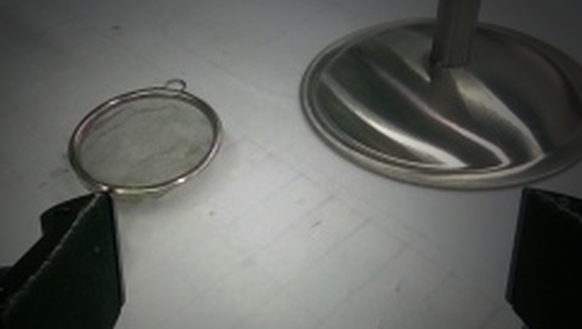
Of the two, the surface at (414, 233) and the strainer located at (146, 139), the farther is the strainer located at (146, 139).
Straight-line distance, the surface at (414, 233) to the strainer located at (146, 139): 13.9 centimeters.
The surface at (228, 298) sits 18.9 centimeters from the camera.
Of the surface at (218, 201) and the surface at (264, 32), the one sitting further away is the surface at (264, 32).
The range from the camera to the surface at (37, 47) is 34.4 centimeters.
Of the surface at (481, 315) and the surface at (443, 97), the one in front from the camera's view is the surface at (481, 315).
